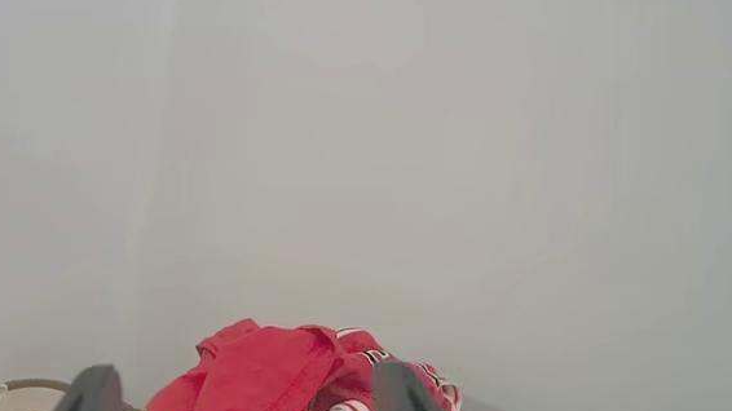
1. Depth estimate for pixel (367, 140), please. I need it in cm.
About 80.5 cm.
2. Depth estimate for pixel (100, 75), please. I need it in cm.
About 81.9 cm.
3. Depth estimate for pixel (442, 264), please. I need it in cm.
About 78.5 cm.
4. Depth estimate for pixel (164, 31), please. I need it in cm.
About 91.6 cm.
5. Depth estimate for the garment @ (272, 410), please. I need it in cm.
About 37.1 cm.
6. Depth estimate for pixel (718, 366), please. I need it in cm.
About 70.3 cm.
